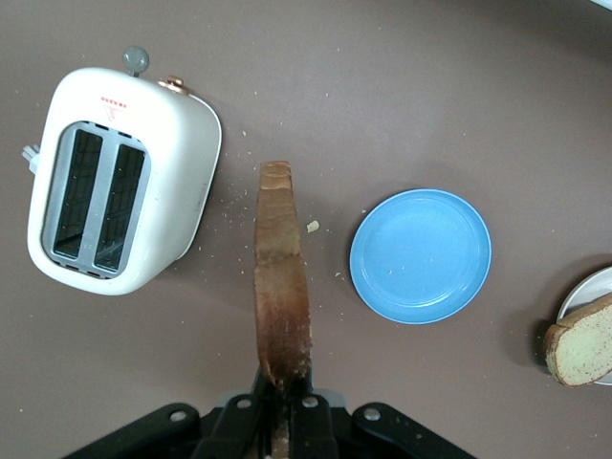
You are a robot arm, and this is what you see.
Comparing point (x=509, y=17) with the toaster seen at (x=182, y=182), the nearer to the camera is the toaster seen at (x=182, y=182).
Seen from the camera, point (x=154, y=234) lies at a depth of 37cm.
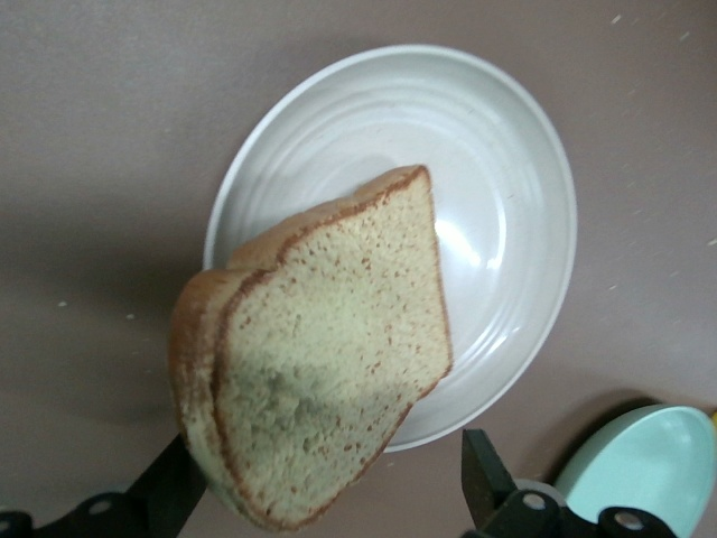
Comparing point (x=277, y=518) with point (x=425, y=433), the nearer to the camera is point (x=277, y=518).
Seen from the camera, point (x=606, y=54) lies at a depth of 26cm.
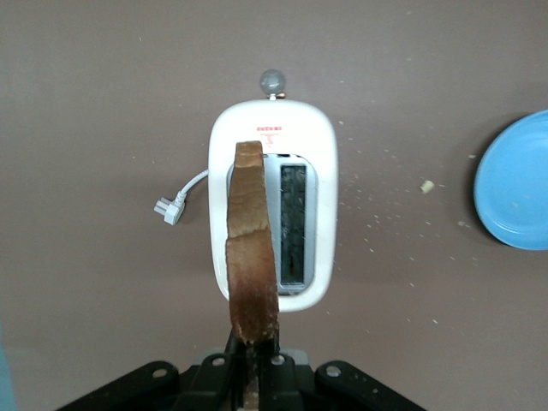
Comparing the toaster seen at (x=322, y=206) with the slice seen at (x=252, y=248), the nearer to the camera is the slice.
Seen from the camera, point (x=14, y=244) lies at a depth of 52cm.
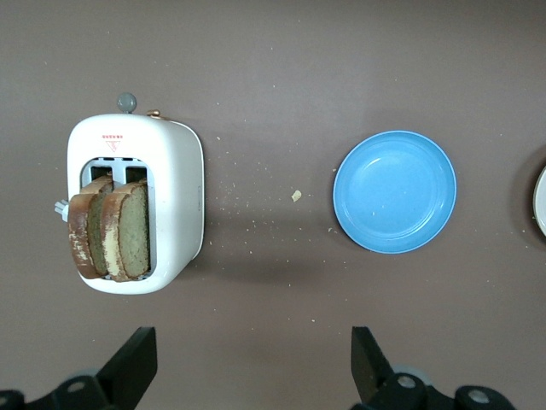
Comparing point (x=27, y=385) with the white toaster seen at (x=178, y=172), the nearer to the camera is the white toaster seen at (x=178, y=172).
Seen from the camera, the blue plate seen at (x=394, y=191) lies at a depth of 54cm.
